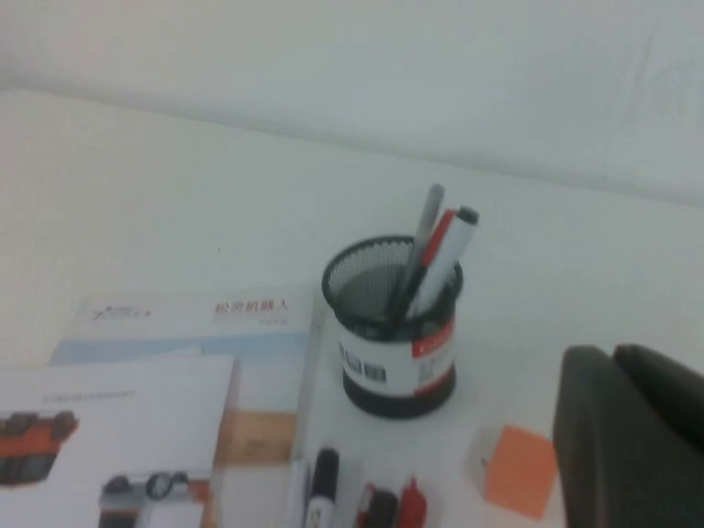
(1) Which of the spot at 334,179 and the spot at 174,353 is at the greater distance from the camera?
Solution: the spot at 334,179
(2) Tell me by how much the spot at 641,273 is farther from the camera than the spot at 586,400.
Solution: 46.9 cm
(3) Report the depth value at the spot at 348,475.
Solution: 43.7 cm
(4) How far back from the lens is the spot at 688,275?
Solution: 55.7 cm
(5) What's the camera's distance to the spot at 120,317?
Solution: 58.4 cm
(6) Can you estimate how far the spot at 120,317 is from the spot at 334,179?
Solution: 27.9 cm
